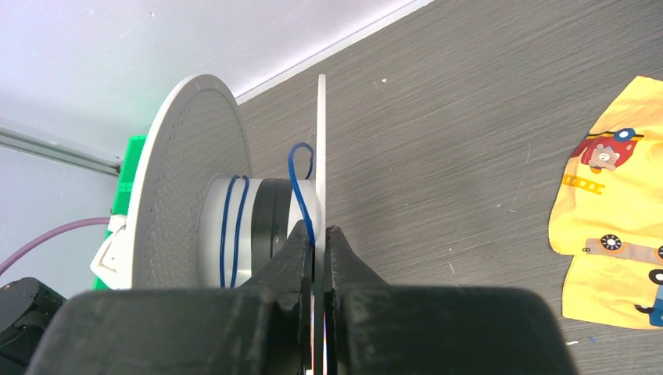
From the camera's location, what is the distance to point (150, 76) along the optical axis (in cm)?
67.0

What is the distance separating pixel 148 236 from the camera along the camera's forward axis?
4.74 inches

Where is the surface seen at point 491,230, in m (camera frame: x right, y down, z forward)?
(0.221, 0.052, 0.453)

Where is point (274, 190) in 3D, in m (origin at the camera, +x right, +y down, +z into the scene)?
(-0.028, -0.001, 0.179)

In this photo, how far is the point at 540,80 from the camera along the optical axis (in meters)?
0.468

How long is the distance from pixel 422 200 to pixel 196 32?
19.09 inches

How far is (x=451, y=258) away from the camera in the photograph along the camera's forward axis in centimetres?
46.8

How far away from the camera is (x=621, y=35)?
0.436m

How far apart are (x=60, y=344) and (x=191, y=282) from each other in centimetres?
13.0

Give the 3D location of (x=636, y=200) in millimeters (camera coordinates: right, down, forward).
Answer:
(340, 10, 368)

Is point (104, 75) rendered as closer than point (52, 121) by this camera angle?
Yes

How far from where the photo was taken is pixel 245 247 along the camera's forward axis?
16.5 centimetres

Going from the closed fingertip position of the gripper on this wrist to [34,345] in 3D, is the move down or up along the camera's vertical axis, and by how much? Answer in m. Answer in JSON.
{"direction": "down", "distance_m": 0.107}

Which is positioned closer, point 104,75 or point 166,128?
point 166,128

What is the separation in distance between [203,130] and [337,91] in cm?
49.3

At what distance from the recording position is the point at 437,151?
0.513 metres

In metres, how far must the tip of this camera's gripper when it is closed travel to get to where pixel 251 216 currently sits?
0.041

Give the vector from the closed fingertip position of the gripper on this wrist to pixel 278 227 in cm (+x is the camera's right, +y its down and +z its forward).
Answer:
(-2.1, 0.0, 1.8)

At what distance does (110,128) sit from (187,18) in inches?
15.29

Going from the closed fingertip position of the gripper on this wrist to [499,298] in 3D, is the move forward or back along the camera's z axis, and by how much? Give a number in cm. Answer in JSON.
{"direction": "back", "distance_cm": 11.5}

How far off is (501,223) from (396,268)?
0.157 m

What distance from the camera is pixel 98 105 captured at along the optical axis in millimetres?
716

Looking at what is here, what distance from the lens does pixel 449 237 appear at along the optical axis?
18.72 inches

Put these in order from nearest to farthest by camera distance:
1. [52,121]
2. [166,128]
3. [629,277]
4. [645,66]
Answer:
[166,128] < [629,277] < [645,66] < [52,121]

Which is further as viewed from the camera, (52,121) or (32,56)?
(52,121)

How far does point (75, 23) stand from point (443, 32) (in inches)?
23.53

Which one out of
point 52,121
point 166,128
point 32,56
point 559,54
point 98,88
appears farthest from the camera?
point 52,121
